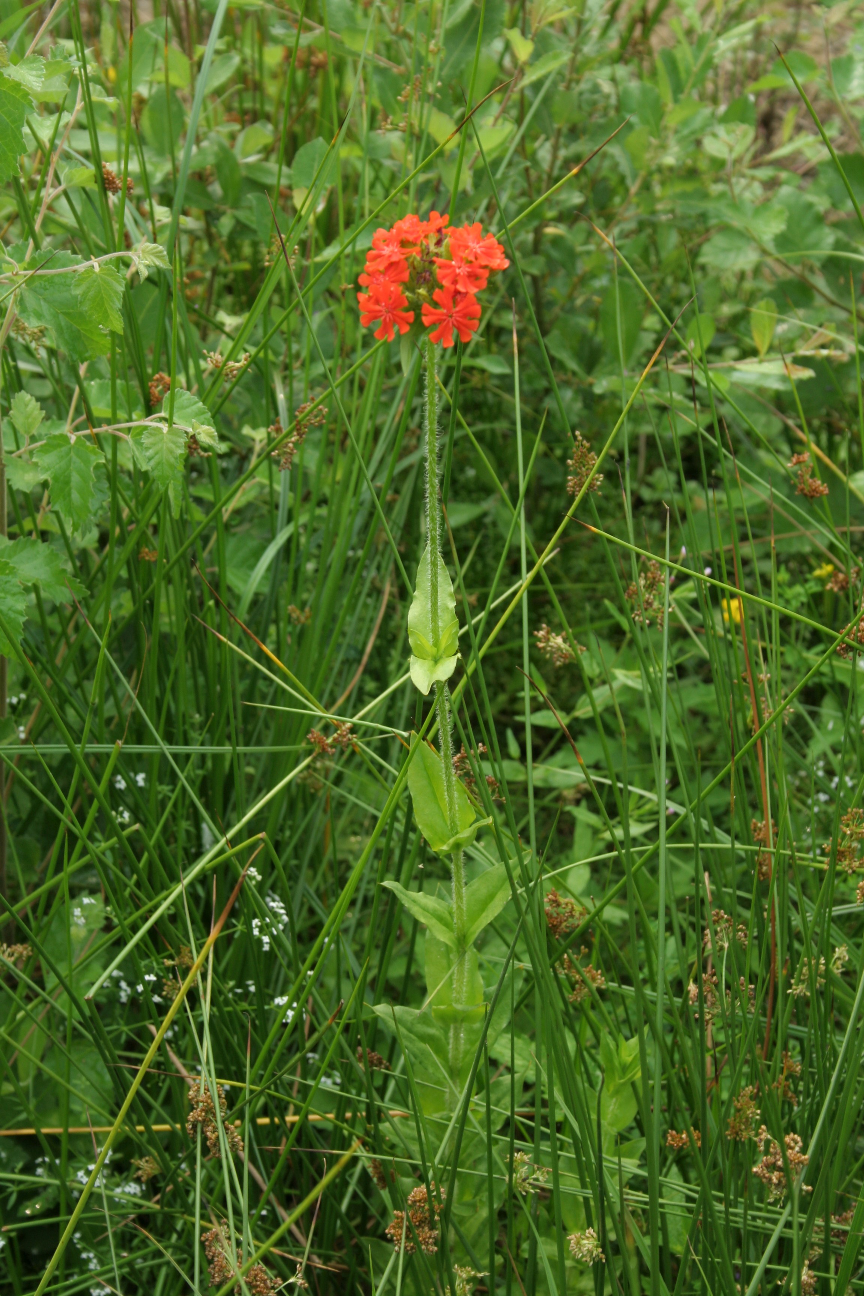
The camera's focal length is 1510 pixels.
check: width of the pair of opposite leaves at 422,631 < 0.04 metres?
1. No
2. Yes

2

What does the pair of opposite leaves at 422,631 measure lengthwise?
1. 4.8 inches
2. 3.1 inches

2

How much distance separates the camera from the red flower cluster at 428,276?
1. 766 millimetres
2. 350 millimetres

1

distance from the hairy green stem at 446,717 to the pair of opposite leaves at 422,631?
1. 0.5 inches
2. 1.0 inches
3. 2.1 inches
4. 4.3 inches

3

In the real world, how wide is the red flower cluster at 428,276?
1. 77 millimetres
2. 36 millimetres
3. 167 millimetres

1

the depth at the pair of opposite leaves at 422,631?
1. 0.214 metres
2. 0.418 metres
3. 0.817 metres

3

